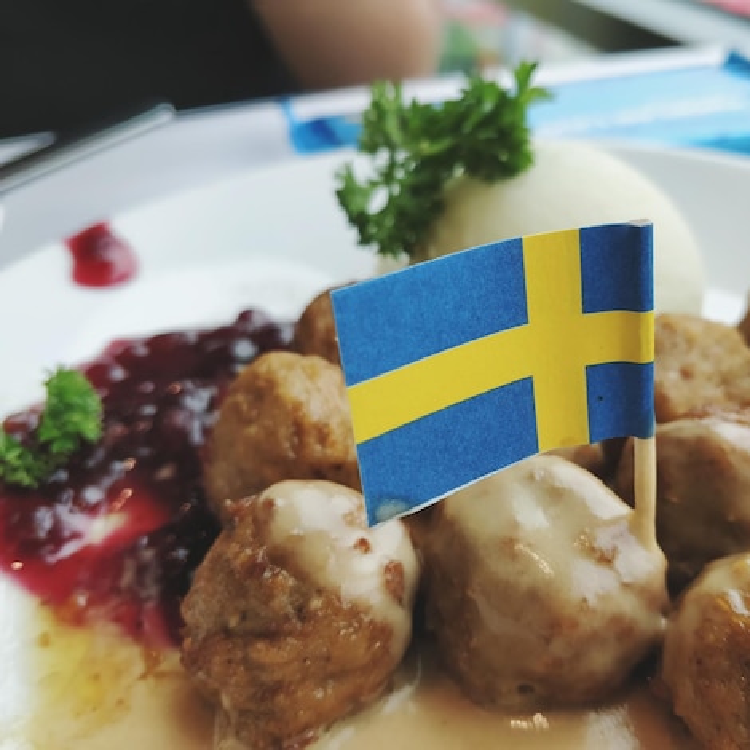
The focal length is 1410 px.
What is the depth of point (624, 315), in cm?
15.7
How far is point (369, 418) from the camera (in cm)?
14.8
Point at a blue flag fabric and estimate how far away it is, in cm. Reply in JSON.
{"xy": [495, 358], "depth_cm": 15.4}
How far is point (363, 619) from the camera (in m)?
0.16
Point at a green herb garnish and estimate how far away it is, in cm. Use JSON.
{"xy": [433, 155], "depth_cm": 21.6}
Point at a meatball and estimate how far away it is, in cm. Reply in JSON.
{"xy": [541, 586], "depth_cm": 16.1}
